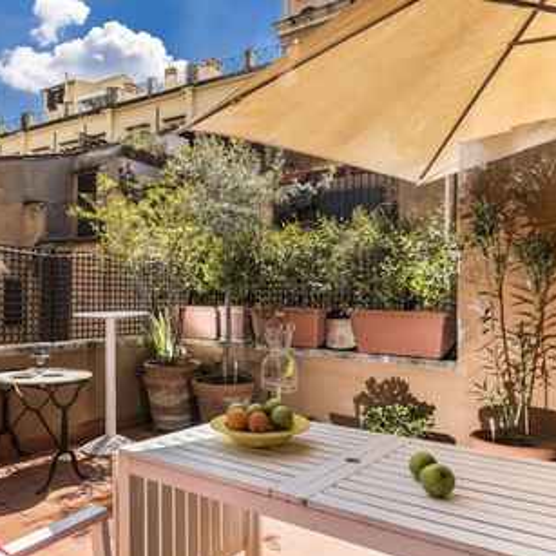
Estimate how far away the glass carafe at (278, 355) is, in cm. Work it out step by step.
Opposite edges: (280, 311), (280, 398)
Actual span: about 36.6 cm
Apparent span = 398 - 311 = 87 px
Focal length: about 530 px
Distance = focal length * actual span / apparent span = 530 * 36.6 / 87 = 223.0 cm
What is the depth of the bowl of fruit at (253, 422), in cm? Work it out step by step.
Opposite edges: (211, 427), (310, 422)
Actual span: about 38.8 cm
Apparent span = sqrt((310 - 211)^2 + (427 - 422)^2) = 99 px
Distance = focal length * actual span / apparent span = 530 * 38.8 / 99 = 207.7 cm
